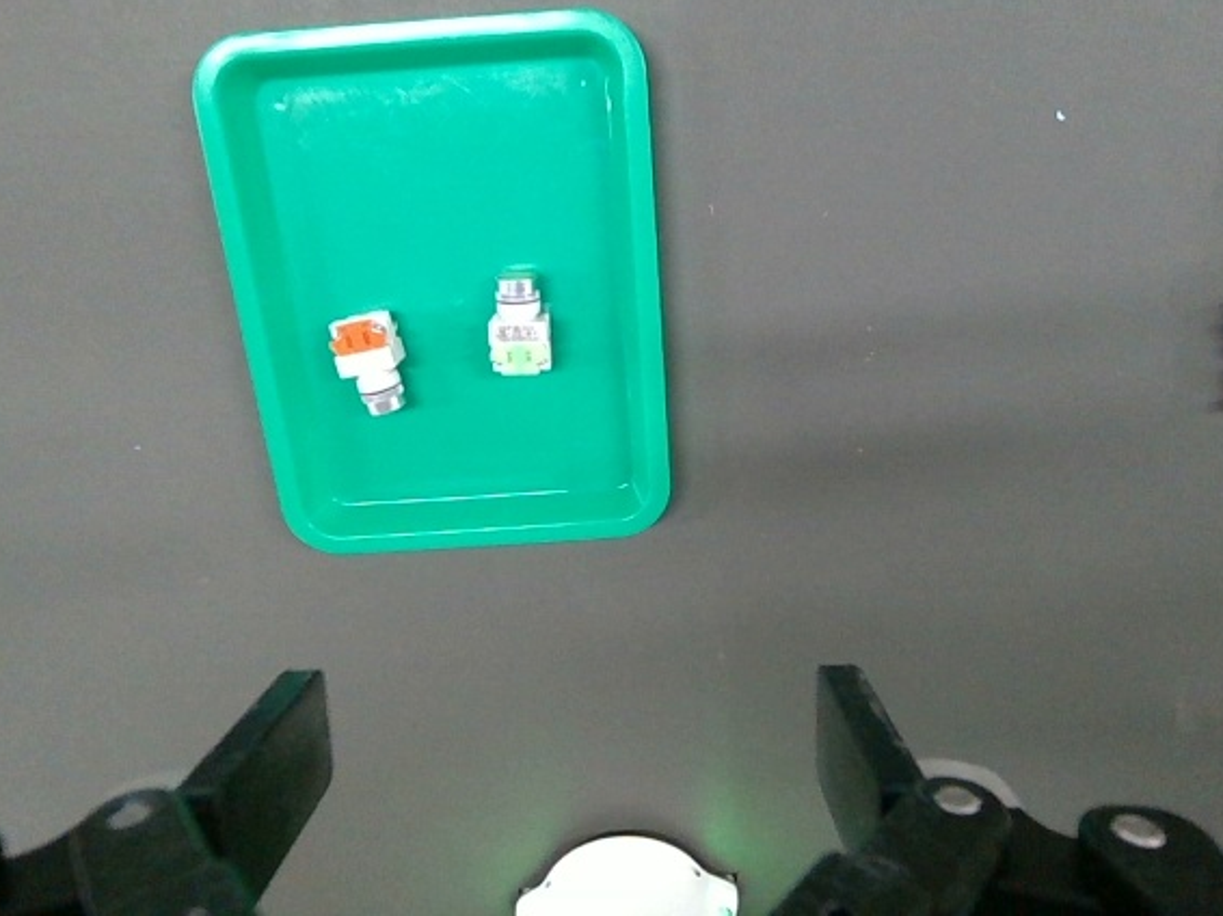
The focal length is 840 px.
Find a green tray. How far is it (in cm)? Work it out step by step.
Location: (394, 160)
Opposite edges: (416, 23), (453, 544)
Size in pixels = √((453 − 416)² + (544 − 23)²) = 522 px
Real size ≈ 32.9 cm
Distance from the camera = focal length × real size / size in pixels = 840 × 32.9 / 522 = 52.9 cm
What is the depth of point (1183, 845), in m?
0.094
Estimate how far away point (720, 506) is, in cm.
59.9
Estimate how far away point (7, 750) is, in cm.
66.4
